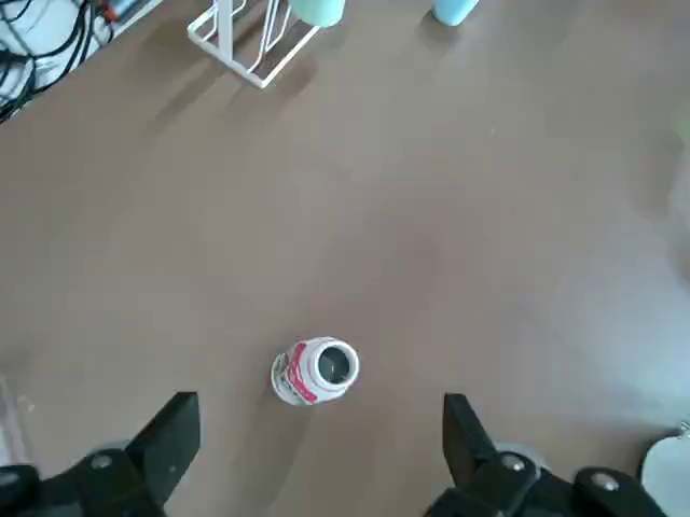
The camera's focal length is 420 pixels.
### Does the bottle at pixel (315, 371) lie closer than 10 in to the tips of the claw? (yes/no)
Yes.

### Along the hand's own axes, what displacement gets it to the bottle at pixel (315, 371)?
Left by 0.7 in / down by 2.0 in / forward by 6.3 in.

